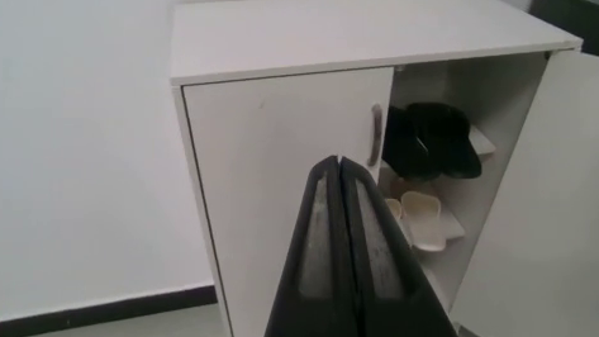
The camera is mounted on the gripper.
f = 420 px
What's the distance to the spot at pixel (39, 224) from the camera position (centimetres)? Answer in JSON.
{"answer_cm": 80.2}
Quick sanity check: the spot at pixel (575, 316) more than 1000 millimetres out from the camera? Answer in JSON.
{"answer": false}
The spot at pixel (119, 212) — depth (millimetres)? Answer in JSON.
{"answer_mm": 824}
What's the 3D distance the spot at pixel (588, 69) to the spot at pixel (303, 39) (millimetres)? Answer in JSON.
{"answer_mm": 340}
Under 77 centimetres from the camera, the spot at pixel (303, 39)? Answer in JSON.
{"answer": true}
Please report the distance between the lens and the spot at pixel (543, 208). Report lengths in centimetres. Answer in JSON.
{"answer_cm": 60.8}
